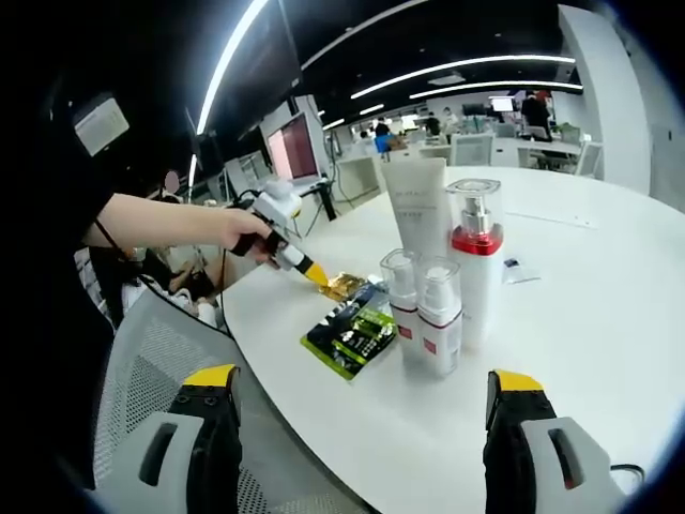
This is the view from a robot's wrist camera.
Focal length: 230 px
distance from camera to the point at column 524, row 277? 26.0 cm
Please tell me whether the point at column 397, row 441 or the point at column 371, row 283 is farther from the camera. the point at column 371, row 283
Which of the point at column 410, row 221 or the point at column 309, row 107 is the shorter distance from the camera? the point at column 410, row 221
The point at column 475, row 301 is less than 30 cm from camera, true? yes
